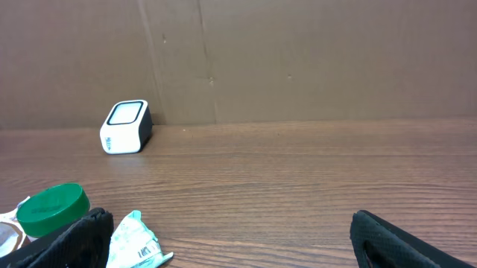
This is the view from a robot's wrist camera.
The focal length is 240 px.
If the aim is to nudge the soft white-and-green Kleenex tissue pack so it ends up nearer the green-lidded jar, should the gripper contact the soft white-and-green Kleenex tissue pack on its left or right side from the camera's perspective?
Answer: Right.
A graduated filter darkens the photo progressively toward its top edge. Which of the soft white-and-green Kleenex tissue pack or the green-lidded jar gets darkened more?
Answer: The green-lidded jar.
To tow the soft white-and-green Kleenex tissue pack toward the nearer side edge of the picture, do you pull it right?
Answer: No.
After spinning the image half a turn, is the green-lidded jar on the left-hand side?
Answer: No.
